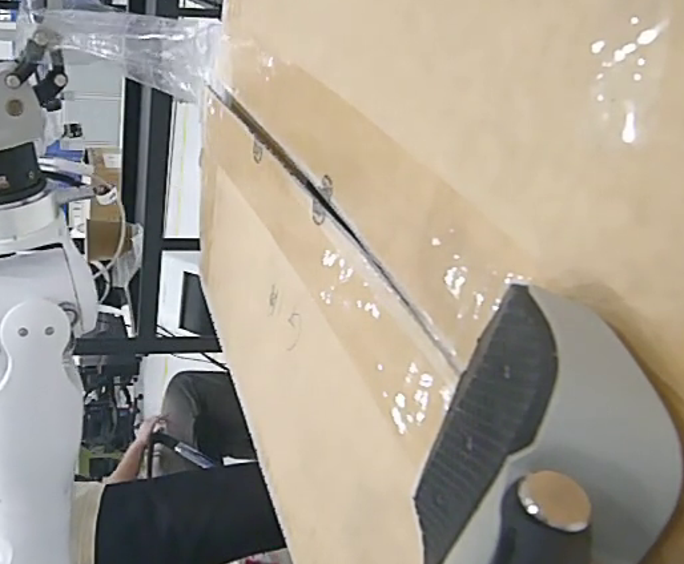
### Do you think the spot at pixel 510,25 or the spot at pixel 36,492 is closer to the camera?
The spot at pixel 510,25 sits closer.

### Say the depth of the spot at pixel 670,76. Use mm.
The spot at pixel 670,76 sits about 101 millimetres away.

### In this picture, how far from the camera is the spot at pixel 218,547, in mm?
865 millimetres, roughly.

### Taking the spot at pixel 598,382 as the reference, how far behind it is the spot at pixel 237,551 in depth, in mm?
The spot at pixel 237,551 sits 793 millimetres further back.

